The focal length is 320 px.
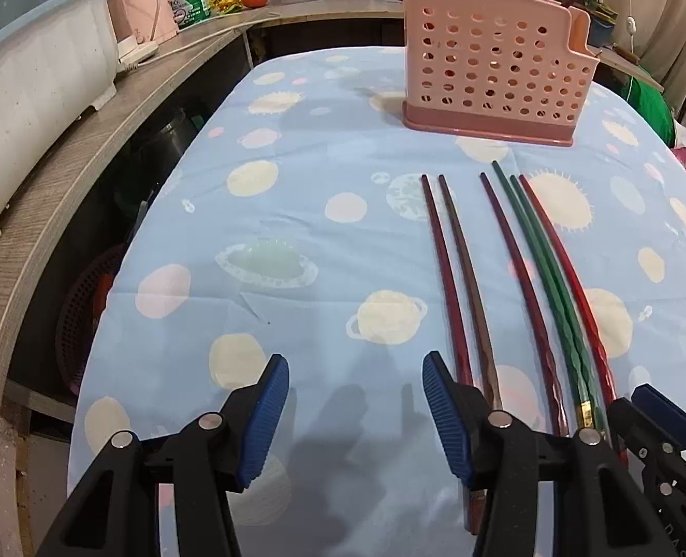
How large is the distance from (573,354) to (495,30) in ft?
0.790

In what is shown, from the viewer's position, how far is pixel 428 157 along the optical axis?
246mm

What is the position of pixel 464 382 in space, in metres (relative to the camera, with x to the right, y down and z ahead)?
(0.062, 0.054, 0.150)

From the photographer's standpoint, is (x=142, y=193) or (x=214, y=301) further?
(x=142, y=193)

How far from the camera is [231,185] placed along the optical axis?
0.818 ft

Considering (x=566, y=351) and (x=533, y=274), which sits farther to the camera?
(x=533, y=274)

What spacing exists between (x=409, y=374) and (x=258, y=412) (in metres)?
0.095

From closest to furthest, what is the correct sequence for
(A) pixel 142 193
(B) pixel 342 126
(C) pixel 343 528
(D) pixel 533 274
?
1. (C) pixel 343 528
2. (D) pixel 533 274
3. (B) pixel 342 126
4. (A) pixel 142 193

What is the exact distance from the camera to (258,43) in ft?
2.074

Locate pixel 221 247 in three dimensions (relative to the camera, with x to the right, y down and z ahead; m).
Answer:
(-0.087, -0.022, 0.215)

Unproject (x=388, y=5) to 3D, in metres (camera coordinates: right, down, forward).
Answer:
(0.097, -0.625, 0.523)

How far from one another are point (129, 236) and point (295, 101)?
1.225 feet

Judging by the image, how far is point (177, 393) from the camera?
16.1 centimetres

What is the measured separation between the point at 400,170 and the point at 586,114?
0.312m

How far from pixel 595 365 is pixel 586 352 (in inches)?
0.44

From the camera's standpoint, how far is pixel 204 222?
230 millimetres

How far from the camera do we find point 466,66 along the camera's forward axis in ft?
0.679

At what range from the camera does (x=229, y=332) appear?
0.180 m

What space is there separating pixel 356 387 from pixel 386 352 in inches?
0.98

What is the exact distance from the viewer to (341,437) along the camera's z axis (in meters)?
0.144

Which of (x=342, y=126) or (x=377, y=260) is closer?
(x=377, y=260)

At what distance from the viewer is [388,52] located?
1.325 ft

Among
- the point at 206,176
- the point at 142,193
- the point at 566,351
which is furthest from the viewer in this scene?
the point at 142,193
